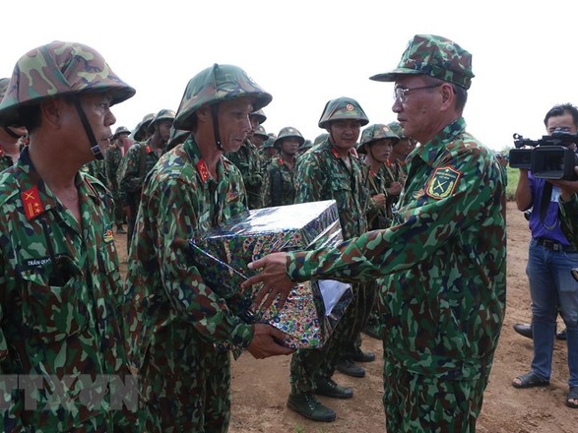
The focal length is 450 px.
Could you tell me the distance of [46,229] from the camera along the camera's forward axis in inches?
63.8

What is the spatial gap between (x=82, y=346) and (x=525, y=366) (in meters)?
5.24

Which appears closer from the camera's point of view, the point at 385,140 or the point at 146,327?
the point at 146,327

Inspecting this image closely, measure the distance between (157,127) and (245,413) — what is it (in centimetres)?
518

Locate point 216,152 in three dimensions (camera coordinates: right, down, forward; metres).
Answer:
(-0.43, -0.38, 2.63)

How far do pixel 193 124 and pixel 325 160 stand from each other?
2309mm

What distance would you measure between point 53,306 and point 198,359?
1.11 m

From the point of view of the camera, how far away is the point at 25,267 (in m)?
1.51

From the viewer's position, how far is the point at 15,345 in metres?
1.55

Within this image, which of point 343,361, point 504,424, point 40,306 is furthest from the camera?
point 343,361

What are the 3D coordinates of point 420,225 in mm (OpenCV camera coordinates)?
(618, 44, 2094)

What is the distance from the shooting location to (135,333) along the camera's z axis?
2513mm

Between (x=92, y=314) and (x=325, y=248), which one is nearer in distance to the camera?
(x=92, y=314)

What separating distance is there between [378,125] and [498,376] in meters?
3.37

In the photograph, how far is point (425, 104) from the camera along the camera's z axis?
2.40 metres

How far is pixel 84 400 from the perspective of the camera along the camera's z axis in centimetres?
167

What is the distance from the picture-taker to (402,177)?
709 cm

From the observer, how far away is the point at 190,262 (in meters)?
2.20

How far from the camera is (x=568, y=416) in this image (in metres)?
4.32

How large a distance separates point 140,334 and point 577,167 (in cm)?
274

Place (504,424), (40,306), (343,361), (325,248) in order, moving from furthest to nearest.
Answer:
(343,361), (504,424), (325,248), (40,306)

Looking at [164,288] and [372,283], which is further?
[372,283]

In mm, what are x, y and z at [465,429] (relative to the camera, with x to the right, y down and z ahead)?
(897, 1085, 2279)
